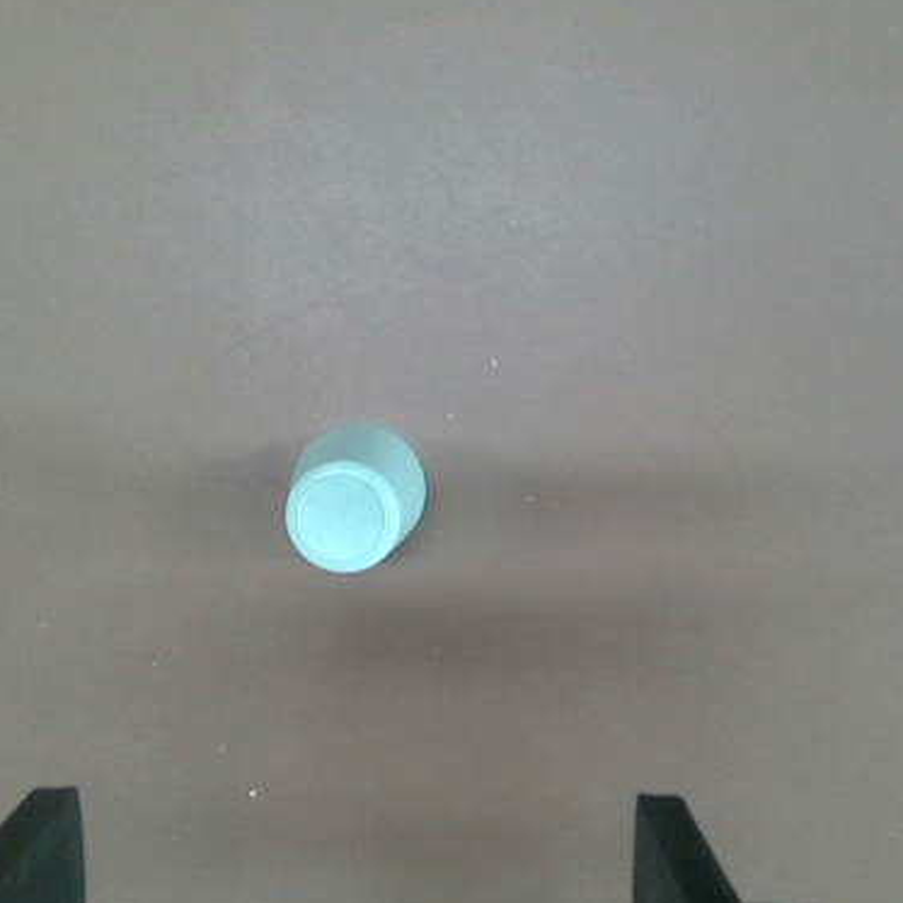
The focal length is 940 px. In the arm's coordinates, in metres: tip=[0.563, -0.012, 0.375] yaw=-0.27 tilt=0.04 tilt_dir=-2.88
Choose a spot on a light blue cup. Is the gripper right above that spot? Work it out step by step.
Light blue cup: at (357, 495)
Where the gripper would land: (424, 495)
Error right in the picture ≈ -0.031 m
Error up in the picture ≈ 0.011 m
Picture right, in the arm's axes = (cos(yaw), sin(yaw)) = (cos(-0.27), sin(-0.27)) = (0.964, -0.267)
Picture up, in the arm's axes = (-sin(yaw), cos(yaw)) = (0.267, 0.964)
Move = error right · picture right + error up · picture up = -0.031 · (0.964, -0.267) + 0.011 · (0.267, 0.964) = (-0.027, 0.019) m
New position = tip + move = (0.563, -0.012) + (-0.027, 0.019) = (0.536, 0.007) m
Length of the move = √((-0.027)² + 0.019²) = 0.033 m
Lined up (within 0.02 m)? 0.033 ≥ 0.02, so no
